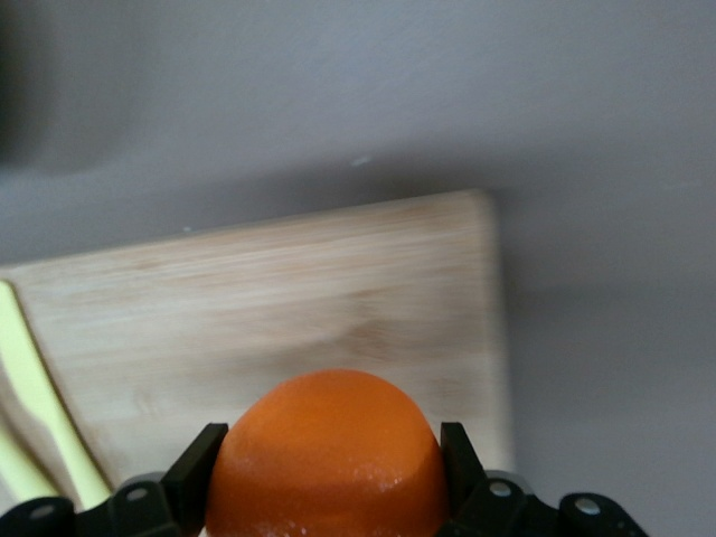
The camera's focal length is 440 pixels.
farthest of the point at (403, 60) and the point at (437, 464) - the point at (403, 60)
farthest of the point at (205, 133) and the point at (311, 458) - the point at (205, 133)
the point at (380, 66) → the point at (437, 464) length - 14.9 centimeters
